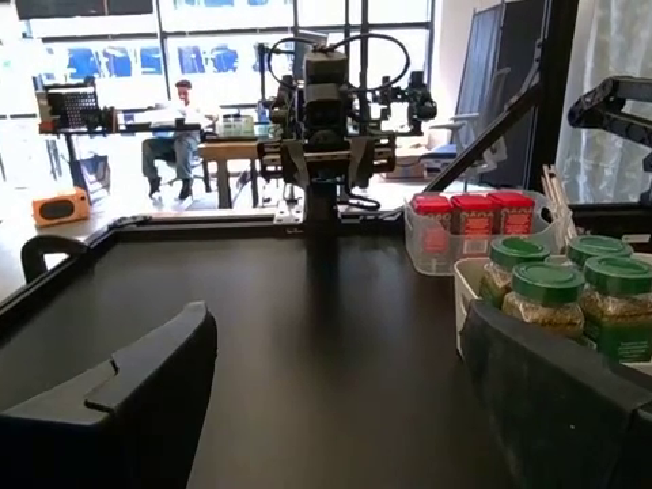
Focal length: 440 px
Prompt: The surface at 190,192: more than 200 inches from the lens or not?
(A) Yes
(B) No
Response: B

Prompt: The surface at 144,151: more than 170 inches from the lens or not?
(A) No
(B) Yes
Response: A

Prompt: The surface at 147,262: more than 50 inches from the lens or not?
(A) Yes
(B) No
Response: B

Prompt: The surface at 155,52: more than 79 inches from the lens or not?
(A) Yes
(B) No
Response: A

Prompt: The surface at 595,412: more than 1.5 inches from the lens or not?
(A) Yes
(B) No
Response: A

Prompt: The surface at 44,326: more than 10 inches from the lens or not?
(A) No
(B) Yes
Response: B

